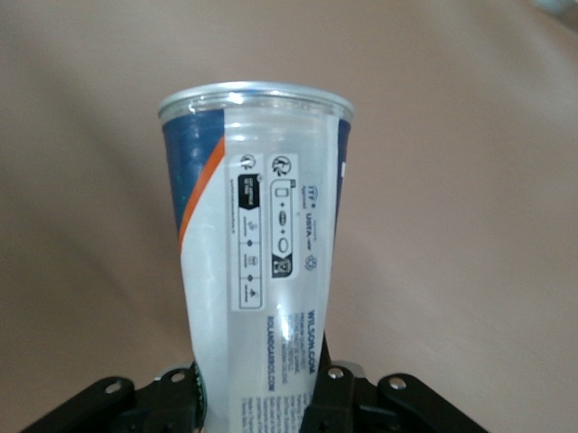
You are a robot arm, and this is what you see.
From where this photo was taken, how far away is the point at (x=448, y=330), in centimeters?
31.5 cm
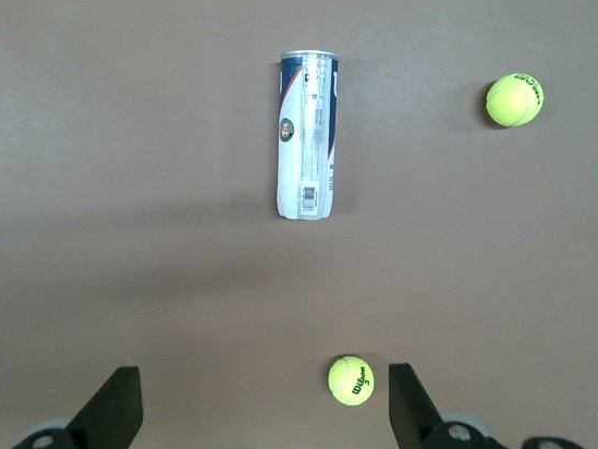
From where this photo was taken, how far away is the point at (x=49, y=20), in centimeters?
56.5 cm
